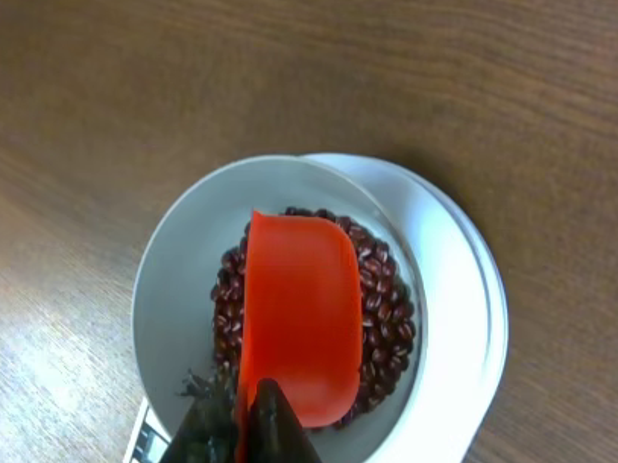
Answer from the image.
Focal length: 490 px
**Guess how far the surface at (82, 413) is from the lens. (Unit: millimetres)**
Maybe 314 mm.

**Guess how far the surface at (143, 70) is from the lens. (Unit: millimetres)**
Maybe 333 mm.

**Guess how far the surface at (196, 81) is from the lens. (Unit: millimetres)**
Maybe 312 mm.

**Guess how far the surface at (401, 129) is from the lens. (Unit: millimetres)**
Maybe 253 mm.

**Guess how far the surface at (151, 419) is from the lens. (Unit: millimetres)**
Maybe 267 mm.

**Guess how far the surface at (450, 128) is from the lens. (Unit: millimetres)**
Maybe 244 mm.

